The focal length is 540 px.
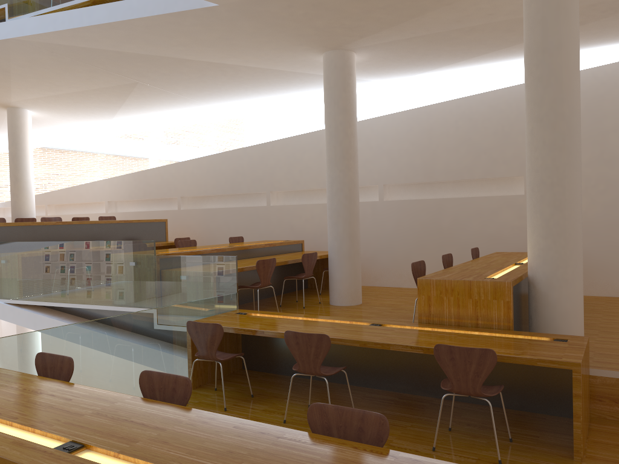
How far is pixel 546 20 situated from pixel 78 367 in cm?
458

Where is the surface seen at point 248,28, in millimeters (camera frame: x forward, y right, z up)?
(6090, -697, 2311)

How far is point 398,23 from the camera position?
581 cm

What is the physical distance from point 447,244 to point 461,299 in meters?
3.84

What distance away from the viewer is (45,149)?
13193mm

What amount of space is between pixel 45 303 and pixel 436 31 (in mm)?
5795

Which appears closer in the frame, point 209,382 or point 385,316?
point 209,382

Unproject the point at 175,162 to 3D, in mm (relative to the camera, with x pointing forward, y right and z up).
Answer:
(11015, -2764, 1422)

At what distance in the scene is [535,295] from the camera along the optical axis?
4.49 metres

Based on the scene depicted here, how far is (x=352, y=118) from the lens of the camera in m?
6.86

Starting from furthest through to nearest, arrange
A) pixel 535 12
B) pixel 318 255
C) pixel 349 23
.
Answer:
1. pixel 318 255
2. pixel 349 23
3. pixel 535 12

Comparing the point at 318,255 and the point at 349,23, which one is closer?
the point at 349,23

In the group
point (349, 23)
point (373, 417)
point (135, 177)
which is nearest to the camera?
point (373, 417)

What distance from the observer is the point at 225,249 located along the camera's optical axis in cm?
702

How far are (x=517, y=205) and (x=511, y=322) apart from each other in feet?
12.5

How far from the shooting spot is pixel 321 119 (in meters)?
9.23

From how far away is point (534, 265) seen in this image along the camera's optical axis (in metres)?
4.49

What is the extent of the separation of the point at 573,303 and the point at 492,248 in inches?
135

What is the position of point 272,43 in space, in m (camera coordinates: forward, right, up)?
(6.60, -0.46, 2.32)

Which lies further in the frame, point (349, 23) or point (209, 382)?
point (349, 23)

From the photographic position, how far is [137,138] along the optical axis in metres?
11.5

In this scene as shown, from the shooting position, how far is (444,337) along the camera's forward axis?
3.97m

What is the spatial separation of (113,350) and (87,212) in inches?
362
